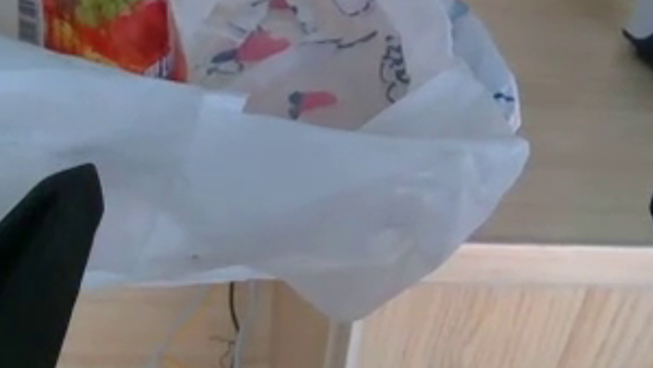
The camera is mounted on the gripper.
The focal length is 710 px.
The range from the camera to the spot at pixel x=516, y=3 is 44.6 centimeters.
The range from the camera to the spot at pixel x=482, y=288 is 27.3 centimeters.
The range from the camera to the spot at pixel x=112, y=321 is 88.6 centimeters.
